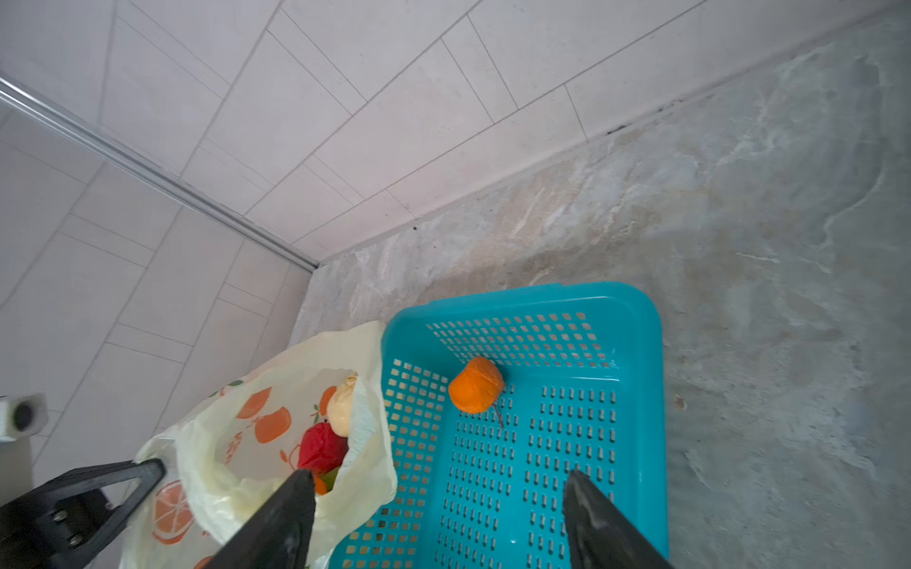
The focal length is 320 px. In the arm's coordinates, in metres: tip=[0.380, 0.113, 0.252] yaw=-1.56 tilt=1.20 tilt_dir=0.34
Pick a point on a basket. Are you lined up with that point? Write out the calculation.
Basket: at (641, 316)
Where the gripper would land, going straight down: (633, 518)
Offset right in the image: about 0.059 m
Offset up in the image: about 0.093 m
Image right, in the arm's axes = (cos(yaw), sin(yaw)) = (cos(-1.56), sin(-1.56)) = (0.011, -1.000)
Image up, in the arm's axes = (-sin(yaw), cos(yaw)) = (1.000, 0.011)
Move = offset right * image right + offset up * image up = 0.059 * (0.011, -1.000) + 0.093 * (1.000, 0.011) = (0.094, -0.058) m
Target = tip + move = (0.380, 0.113) + (0.094, -0.058) = (0.474, 0.055) m
Length of the move = sqrt(0.094^2 + (-0.058)^2) = 0.110 m
Lined up (within 0.02 m)? 0.110 >= 0.02, so no
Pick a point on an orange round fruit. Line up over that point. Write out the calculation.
Orange round fruit: at (476, 391)
Where the gripper would land, going straight down: (633, 518)
Offset right in the image: about -0.101 m
Offset up in the image: about 0.103 m
Image right, in the arm's axes = (cos(yaw), sin(yaw)) = (cos(-1.56), sin(-1.56)) = (0.011, -1.000)
Image up, in the arm's axes = (-sin(yaw), cos(yaw)) = (1.000, 0.011)
Move = offset right * image right + offset up * image up = -0.101 * (0.011, -1.000) + 0.103 * (1.000, 0.011) = (0.102, 0.102) m
Target = tip + move = (0.380, 0.113) + (0.102, 0.102) = (0.482, 0.215) m
Length of the move = sqrt(0.102^2 + 0.102^2) = 0.144 m
Lined up before moving (within 0.02 m)? 0.144 >= 0.02, so no
